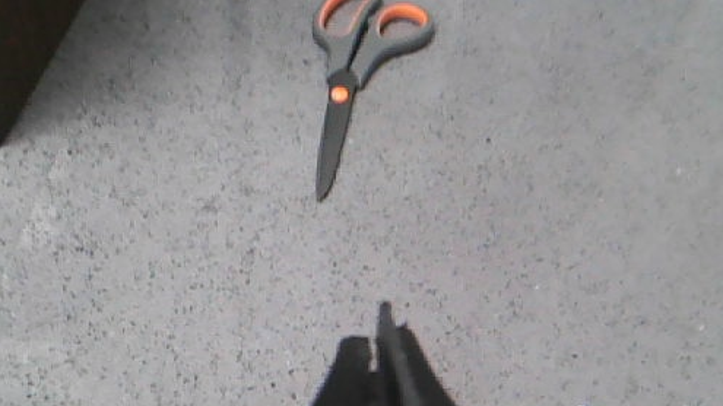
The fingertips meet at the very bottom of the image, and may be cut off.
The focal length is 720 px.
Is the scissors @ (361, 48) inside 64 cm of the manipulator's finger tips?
Yep.
